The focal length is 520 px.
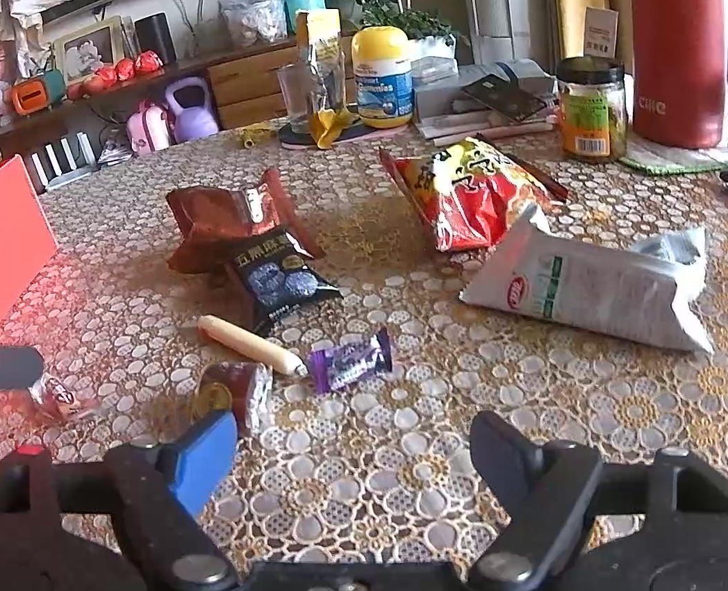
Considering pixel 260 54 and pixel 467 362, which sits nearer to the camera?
pixel 467 362

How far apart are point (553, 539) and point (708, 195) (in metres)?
0.38

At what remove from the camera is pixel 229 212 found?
1.042ft

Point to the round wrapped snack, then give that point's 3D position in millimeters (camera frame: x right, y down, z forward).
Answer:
[234, 392], at (-54, 40, 208)

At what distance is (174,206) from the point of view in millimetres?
340

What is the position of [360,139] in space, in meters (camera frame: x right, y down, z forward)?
(-0.004, -0.161, 0.519)

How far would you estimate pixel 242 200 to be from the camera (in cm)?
32.2

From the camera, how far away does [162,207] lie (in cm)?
46.5

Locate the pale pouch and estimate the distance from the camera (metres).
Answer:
[595, 284], 0.226 metres

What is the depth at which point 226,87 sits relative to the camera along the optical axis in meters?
1.51

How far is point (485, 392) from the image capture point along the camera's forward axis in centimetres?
21.9

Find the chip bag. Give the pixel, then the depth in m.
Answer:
(470,197), 0.303 m

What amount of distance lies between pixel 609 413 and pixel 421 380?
0.09m

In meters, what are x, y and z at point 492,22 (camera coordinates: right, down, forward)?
(0.403, -0.854, 1.428)

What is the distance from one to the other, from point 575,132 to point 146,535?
1.386 ft

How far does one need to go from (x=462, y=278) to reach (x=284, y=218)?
0.404ft

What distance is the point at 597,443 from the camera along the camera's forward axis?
0.605ft

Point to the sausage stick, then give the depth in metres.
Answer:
(251, 343), 0.256 metres

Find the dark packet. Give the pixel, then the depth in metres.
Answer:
(279, 280), 0.280 metres

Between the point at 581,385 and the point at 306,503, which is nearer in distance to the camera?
the point at 306,503

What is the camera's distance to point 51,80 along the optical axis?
152.7 centimetres

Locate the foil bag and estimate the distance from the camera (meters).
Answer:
[220,218], 0.315 meters

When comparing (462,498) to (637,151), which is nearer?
(462,498)
